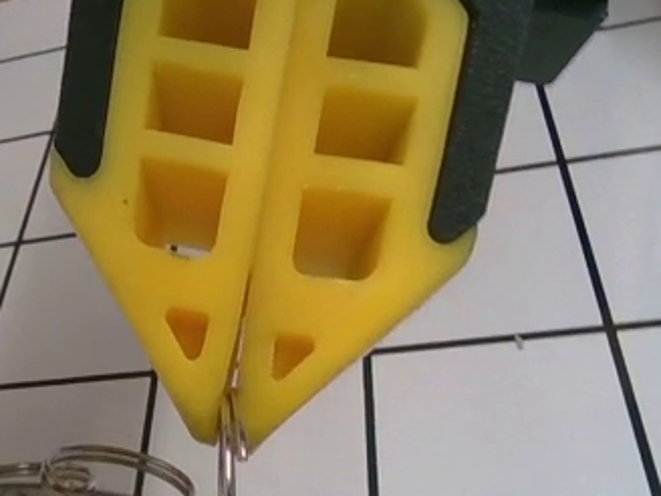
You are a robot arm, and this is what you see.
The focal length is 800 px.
Which sits closer to the camera, the spot at pixel <416, 150> or the spot at pixel <65, 384>, in this frame?
(A) the spot at pixel <416, 150>
(B) the spot at pixel <65, 384>
A

Of the spot at pixel <311, 41> and the spot at pixel <571, 126>, which is a longer way from the camera?
(A) the spot at pixel <571, 126>
(B) the spot at pixel <311, 41>
A

Can you estimate how far the spot at pixel <508, 380> is from the spot at pixel <275, 398>?
(A) 10.1 inches
(B) 16.5 inches
(C) 6.2 inches
A

What is the depth value of the spot at pixel <275, 398>?
(A) 3.8 inches
(B) 2.0 inches
(C) 6.9 inches
(D) 12.6 inches
A

